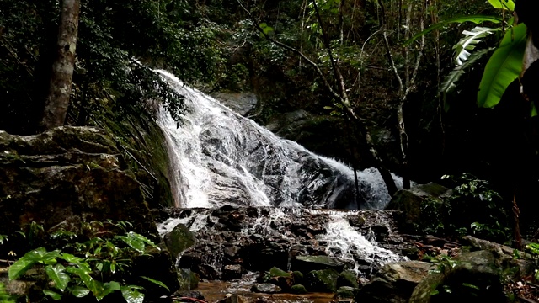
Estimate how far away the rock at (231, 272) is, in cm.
565.2
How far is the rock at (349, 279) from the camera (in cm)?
500.0
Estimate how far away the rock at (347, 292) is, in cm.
453.5
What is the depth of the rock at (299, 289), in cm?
479.3
